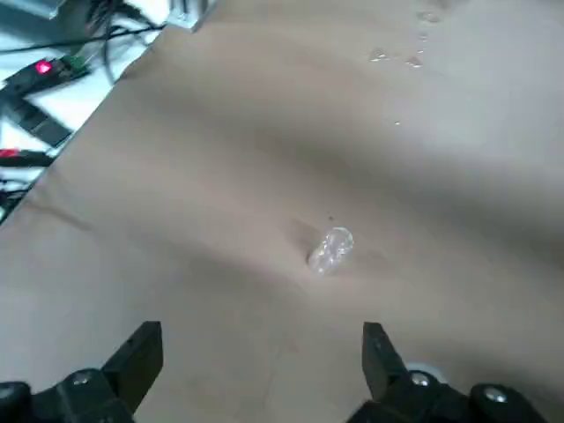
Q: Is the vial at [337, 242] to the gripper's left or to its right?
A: right
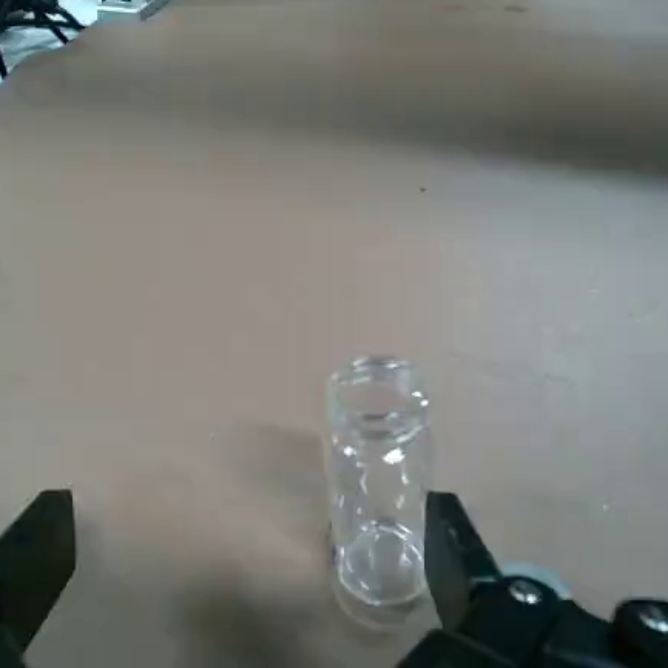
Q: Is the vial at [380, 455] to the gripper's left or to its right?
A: right
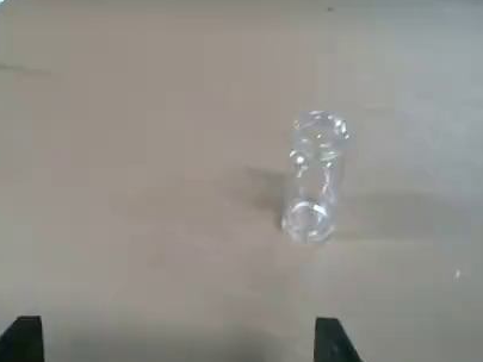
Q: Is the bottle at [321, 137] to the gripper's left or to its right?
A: right
